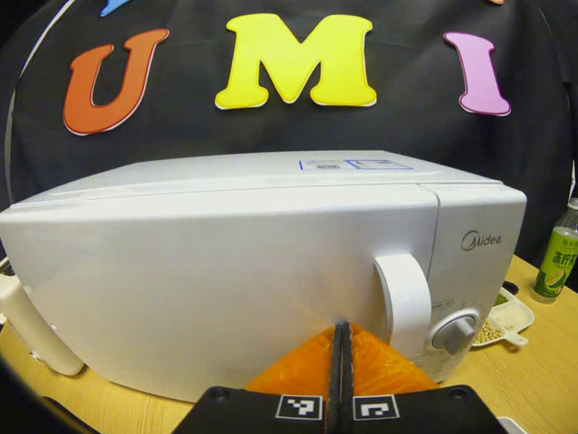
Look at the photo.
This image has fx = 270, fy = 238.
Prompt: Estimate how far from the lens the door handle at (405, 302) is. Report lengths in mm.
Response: Approximately 99 mm

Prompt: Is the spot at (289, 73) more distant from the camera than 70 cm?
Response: No

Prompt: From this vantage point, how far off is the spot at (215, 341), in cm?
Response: Approximately 12.8 cm

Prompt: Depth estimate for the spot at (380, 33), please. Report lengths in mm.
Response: Approximately 440 mm

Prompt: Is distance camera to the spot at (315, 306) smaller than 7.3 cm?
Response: No

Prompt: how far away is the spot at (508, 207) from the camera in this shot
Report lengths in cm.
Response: Approximately 10.3 cm

